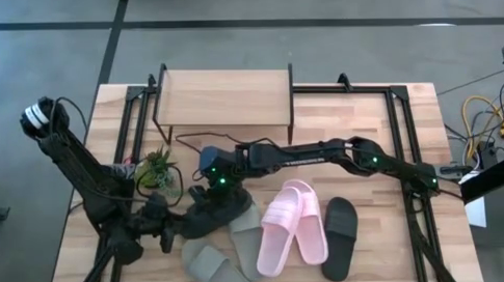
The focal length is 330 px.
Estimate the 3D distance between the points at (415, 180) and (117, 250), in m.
0.762
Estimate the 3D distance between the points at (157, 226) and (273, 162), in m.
0.346
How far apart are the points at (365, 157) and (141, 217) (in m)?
0.562
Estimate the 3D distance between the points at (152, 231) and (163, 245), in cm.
6.3
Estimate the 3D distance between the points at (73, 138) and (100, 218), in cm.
20.7
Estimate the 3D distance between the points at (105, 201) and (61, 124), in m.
0.196
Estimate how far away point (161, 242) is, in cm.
80.3
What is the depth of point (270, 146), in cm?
78.6
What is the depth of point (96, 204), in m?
0.751
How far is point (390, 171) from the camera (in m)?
0.824
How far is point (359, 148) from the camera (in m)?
0.778
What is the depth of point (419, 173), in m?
0.887
